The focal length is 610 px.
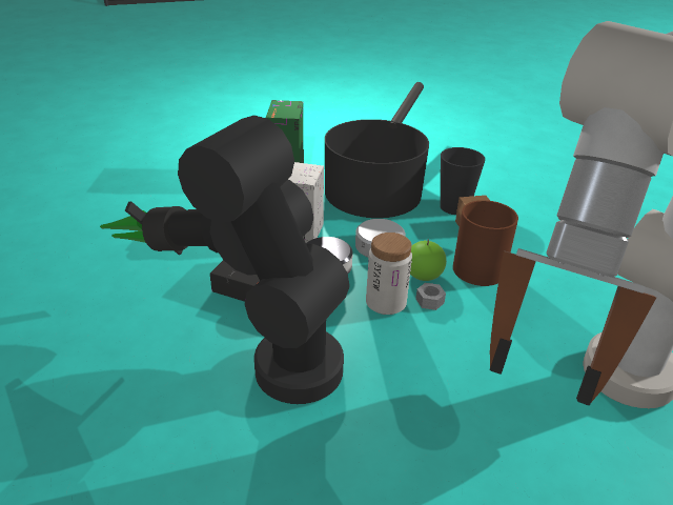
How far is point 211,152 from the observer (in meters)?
0.628

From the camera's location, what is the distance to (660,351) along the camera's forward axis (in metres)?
0.757

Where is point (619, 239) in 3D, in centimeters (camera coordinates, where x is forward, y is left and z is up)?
(51.7, -24.0, 1.1)

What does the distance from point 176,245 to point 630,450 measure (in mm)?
625

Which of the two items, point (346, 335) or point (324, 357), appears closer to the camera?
point (324, 357)

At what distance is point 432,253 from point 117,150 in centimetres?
78.2

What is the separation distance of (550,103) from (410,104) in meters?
0.569

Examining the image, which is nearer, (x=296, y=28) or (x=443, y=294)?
(x=443, y=294)

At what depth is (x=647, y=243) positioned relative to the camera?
0.701m

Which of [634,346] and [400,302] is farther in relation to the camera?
[400,302]

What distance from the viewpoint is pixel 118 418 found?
0.750m

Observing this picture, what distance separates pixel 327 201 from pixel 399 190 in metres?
0.151

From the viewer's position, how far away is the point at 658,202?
1.226 metres

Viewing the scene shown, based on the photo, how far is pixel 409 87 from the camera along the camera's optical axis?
5.669 ft

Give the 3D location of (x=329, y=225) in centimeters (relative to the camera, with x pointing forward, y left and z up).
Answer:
(112.3, 1.3, 4.9)

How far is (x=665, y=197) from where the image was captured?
124.4 centimetres

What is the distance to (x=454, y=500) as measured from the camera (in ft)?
2.200
